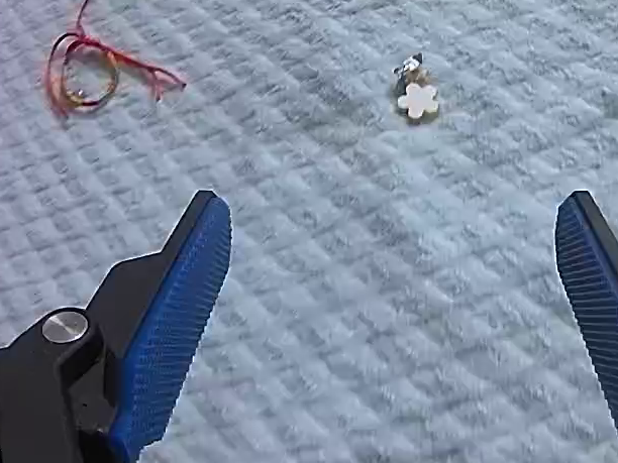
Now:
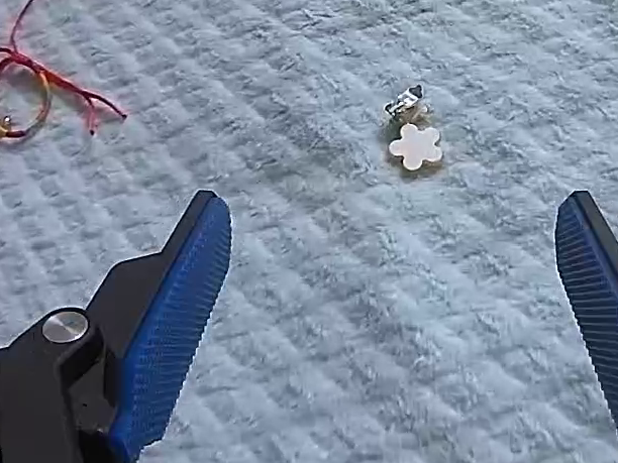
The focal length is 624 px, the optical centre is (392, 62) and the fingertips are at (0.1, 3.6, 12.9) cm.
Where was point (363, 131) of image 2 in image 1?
[377, 89]
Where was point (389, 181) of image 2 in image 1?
[397, 127]
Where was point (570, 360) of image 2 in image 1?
[534, 259]
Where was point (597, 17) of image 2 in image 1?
out of view
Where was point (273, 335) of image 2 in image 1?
[311, 246]
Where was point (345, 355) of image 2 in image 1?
[366, 258]
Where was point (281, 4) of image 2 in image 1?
out of view
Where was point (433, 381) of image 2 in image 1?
[432, 274]
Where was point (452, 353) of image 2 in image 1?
[446, 253]
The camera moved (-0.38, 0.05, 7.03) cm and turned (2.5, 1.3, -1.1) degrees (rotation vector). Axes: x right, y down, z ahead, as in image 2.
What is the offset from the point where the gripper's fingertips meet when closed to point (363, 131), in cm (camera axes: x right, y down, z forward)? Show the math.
Match in image 1: (377, 89)
Lens distortion: small
With the camera's turn undone = (377, 89) rotated by (-2.5, -1.3, 1.1) degrees = (362, 116)
Shift in y = 116 - 131 = -15 px
Pixels from centre = 116 - 62 = 54 px
Depth = (focal length * move down - pixels from centre * move ahead) / shift = (624 * 0.05 - 54 * 7.03) / (-15) = (31.2 - 379.62) / (-15) = -348.42 / (-15) = 23.2 cm
Right of the camera = (x - centre x) * depth / focal length = (363 - 392) * 23.2 / 624 = -1.1 cm
Down from the camera = (y - centre y) * depth / focal length = (131 - 62) * 23.2 / 624 = 2.6 cm
Offset = (right, down, depth) - fingertips = (-1.1, 2.6, 23.2) - (0.1, 3.6, 12.9) = (-1.2, -1.0, 10.3) cm
Between the fingers? no
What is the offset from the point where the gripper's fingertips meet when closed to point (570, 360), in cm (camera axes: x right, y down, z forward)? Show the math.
Match in image 1: (534, 259)
Lens distortion: too large to triangulate
Depth: about 17.4 cm
Right of the camera: about 5.6 cm
Down from the camera: about 9.4 cm
Offset = (right, down, depth) - fingertips = (5.6, 9.4, 17.4) - (0.1, 3.6, 12.9) = (5.5, 5.8, 4.5) cm
Between the fingers? no
